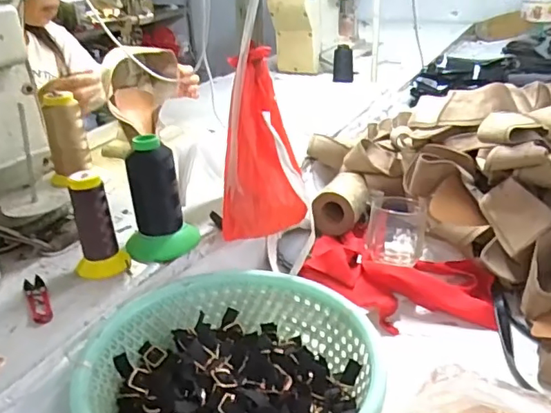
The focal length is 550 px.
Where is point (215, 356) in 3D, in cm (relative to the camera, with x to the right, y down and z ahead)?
(-5.8, 14.4, 52.6)

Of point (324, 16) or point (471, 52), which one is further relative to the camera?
point (471, 52)

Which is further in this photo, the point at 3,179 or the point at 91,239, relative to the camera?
the point at 3,179

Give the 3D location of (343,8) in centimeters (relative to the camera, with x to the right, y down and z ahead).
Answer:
(23.7, -68.9, 190.8)

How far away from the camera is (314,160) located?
0.96 m

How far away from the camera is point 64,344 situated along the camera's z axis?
0.52 meters

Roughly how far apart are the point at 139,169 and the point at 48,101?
0.16 meters

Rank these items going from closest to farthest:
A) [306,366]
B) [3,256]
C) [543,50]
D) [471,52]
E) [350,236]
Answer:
[306,366]
[3,256]
[350,236]
[543,50]
[471,52]

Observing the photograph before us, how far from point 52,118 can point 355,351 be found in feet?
1.54

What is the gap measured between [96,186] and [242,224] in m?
0.18

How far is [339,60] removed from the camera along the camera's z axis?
147.3 centimetres

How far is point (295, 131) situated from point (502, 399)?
71.2cm

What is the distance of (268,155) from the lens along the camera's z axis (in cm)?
65.0

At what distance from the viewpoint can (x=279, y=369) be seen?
500 millimetres

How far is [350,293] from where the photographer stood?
2.339 feet

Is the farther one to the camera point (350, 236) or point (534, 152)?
point (350, 236)

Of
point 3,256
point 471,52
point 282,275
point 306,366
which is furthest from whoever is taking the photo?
point 471,52

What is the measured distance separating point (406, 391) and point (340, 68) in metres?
1.08

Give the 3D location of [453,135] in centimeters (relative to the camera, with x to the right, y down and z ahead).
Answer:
(25.7, -10.2, 79.1)

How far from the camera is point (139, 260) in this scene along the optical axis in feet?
2.17

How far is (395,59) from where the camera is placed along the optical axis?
1.70 meters

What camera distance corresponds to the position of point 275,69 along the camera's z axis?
1.69 metres

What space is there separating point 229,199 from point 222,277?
10.4 centimetres
